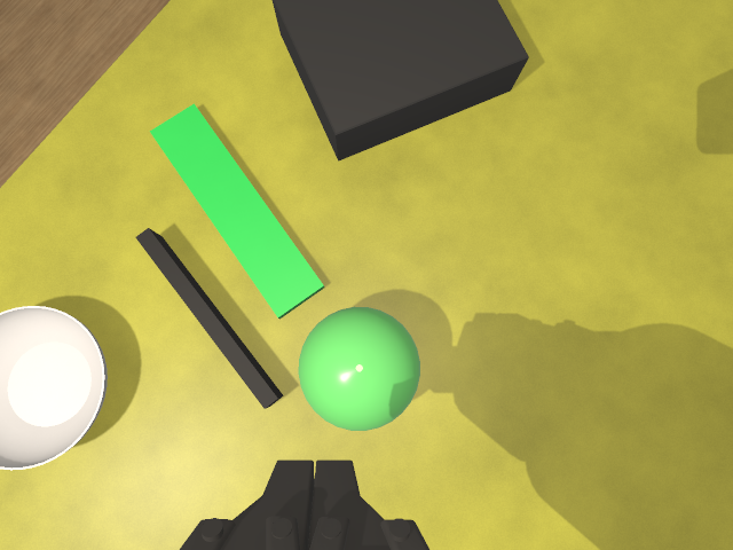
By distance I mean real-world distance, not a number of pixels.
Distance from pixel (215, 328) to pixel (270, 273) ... 43 mm
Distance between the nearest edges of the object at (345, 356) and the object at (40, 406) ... 101 mm
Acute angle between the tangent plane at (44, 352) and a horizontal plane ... 0°
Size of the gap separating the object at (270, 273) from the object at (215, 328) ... 24 mm
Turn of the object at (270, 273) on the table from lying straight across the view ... 54°
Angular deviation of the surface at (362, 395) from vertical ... 67°
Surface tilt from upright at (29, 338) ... 53°
